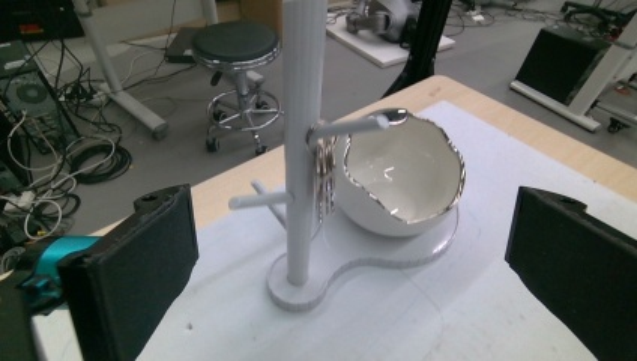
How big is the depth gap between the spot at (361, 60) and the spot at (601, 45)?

Approximately 0.50 m.

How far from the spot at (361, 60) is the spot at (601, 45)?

Approximately 1.21 m.

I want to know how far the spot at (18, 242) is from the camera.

Approximately 1.04 m.

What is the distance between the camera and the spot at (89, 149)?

Approximately 1.33 m.

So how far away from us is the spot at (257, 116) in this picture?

Approximately 1.53 m.

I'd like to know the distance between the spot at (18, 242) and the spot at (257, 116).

Approximately 0.97 m.

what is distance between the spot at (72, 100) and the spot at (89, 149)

Approximately 0.41 m.

